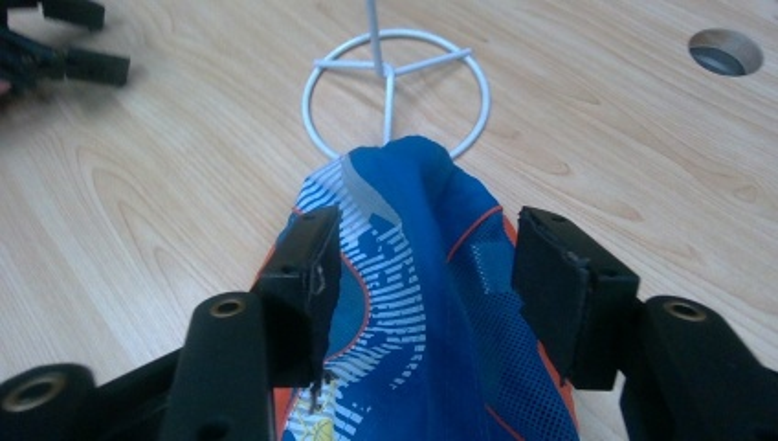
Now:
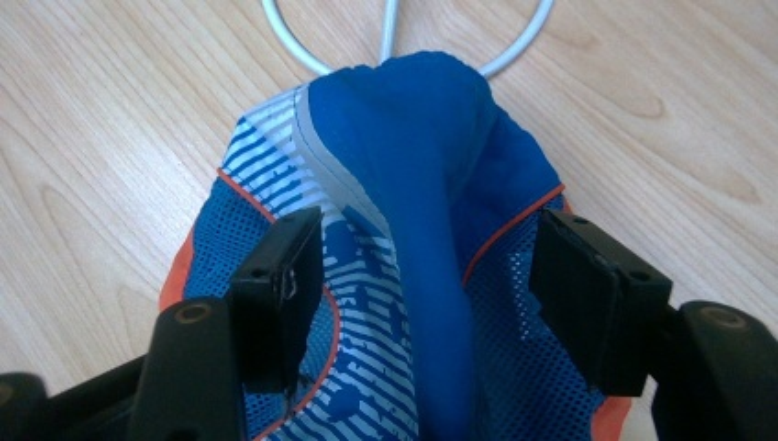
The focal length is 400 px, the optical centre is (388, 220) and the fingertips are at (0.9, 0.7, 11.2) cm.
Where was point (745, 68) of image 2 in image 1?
[615, 142]
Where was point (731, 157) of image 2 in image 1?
[618, 194]
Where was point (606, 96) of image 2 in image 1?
[530, 164]
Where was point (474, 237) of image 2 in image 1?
[452, 235]
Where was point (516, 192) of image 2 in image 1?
[473, 210]
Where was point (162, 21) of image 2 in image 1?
[240, 142]
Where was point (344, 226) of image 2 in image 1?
[370, 233]
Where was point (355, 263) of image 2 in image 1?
[377, 257]
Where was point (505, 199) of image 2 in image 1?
[467, 214]
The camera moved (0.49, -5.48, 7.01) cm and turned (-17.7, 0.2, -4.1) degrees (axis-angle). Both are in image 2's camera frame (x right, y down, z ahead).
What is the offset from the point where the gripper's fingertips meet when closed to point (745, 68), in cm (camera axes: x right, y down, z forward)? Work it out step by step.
In image 1: (615, 142)
Lens distortion: small
Without the rotation = (615, 142) rotated by (17.7, -0.2, 4.1) degrees = (649, 21)
Disparity in x = 649 − 745 = -96 px
Pixels from centre = 649 − 388 = 261 px
Depth = (focal length × move right − pixels from centre × move ahead) / disparity = (400 × 0.49 − 261 × 7.01) / (-96) = (196 − 1829.61) / (-96) = -1633.61 / (-96) = 17.0 cm
Right of the camera = (x − centre x) × depth / focal length = (745 − 388) × 17.0 / 400 = 15.2 cm
Down from the camera = (y − centre y) × depth / focal length = (68 − 220) × 17.0 / 400 = -6.5 cm
From the fingertips = (right, down, depth) − fingertips = (15.2, -6.5, 17.0) − (0.9, 0.7, 11.2) = (14.3, -7.2, 5.8) cm
Between the fingers? no
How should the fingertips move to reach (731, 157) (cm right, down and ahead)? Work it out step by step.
In image 1: (618, 194)
Lens distortion: small
Without the rotation = (618, 194) rotated by (17.7, -0.2, 4.1) degrees = (637, 82)
Disparity in x = 637 − 731 = -94 px
Pixels from centre = 637 − 388 = 249 px
Depth = (focal length × move right − pixels from centre × move ahead) / disparity = (400 × 0.49 − 249 × 7.01) / (-94) = (196 − 1745.49) / (-94) = -1549.49 / (-94) = 16.5 cm
Right of the camera ≈ 14.3 cm
Down from the camera ≈ -2.6 cm
From the fingertips = (right, down, depth) − fingertips = (14.3, -2.6, 16.5) − (0.9, 0.7, 11.2) = (13.4, -3.3, 5.3) cm
Between the fingers? no
